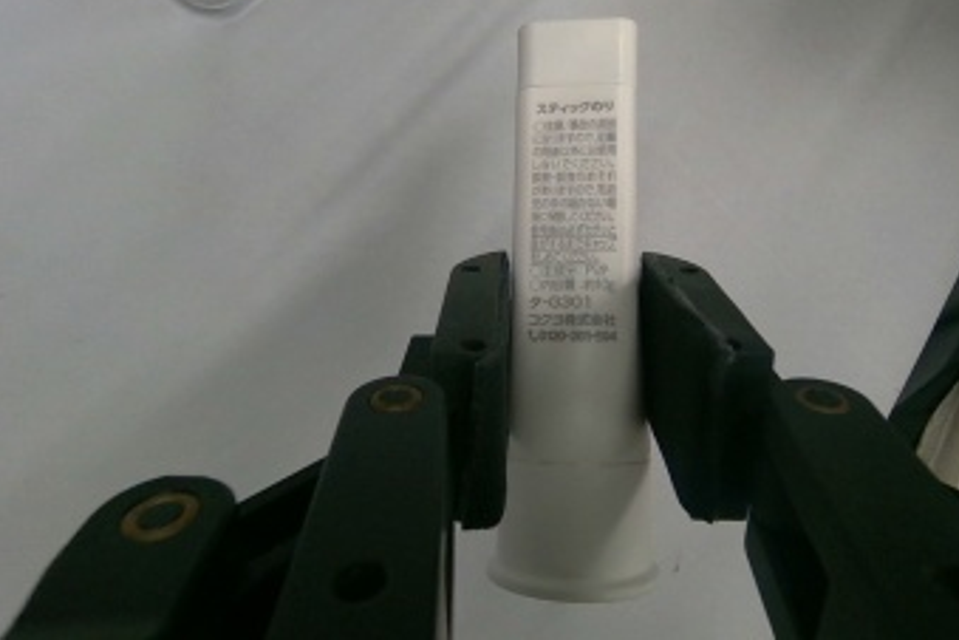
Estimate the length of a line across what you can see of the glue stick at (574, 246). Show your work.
True size ≈ 8.6 cm
Opposite edges: (574, 21), (574, 598)
Size in pixels = 598 - 21 = 577 px
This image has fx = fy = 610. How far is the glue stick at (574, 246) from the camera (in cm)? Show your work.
Depth = focal length × true size / size in pixels = 610 × 8.6 / 577 = 9.1 cm
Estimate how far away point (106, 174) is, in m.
0.123
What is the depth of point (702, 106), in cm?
18.1
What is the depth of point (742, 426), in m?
0.075
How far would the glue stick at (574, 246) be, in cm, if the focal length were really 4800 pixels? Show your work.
Depth = focal length × true size / size in pixels = 4800 × 8.6 / 577 = 71.5 cm
